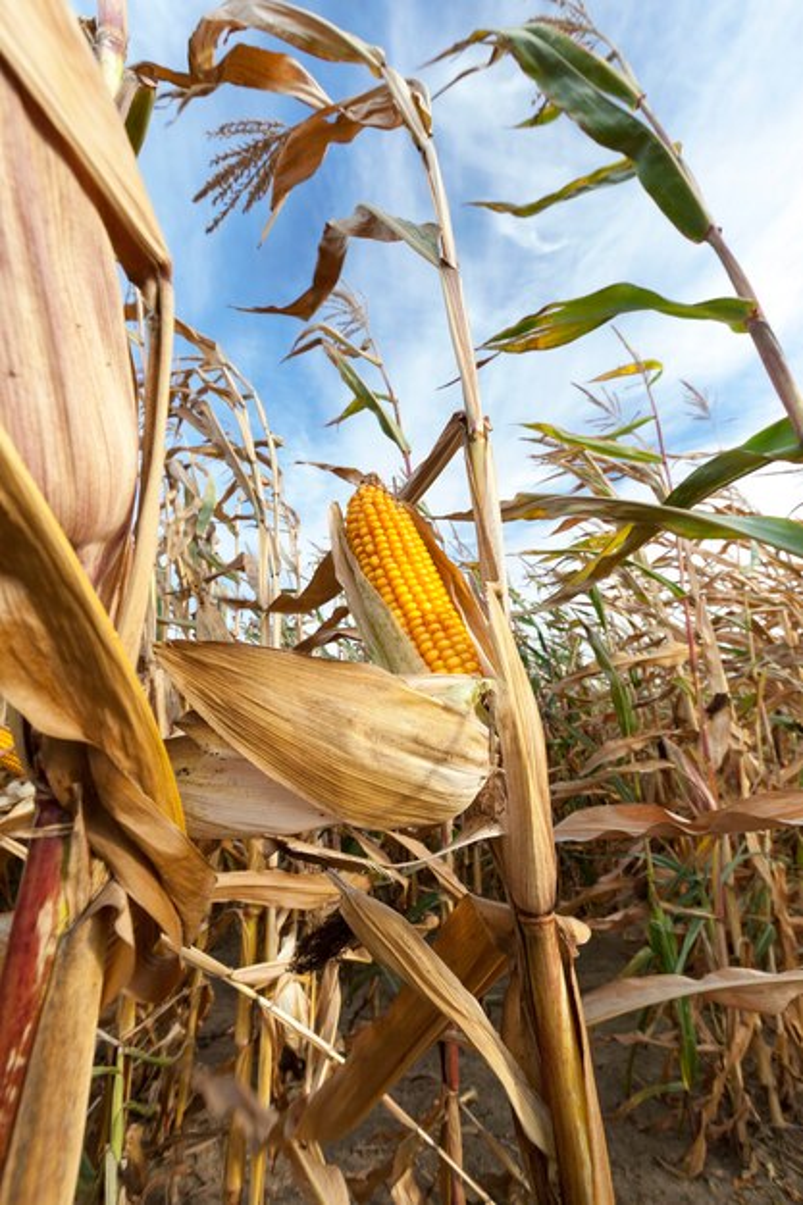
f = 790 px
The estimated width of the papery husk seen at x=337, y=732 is 84 mm.
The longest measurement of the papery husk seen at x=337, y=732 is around 200 mm.
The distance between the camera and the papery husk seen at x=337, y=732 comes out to 456 mm.
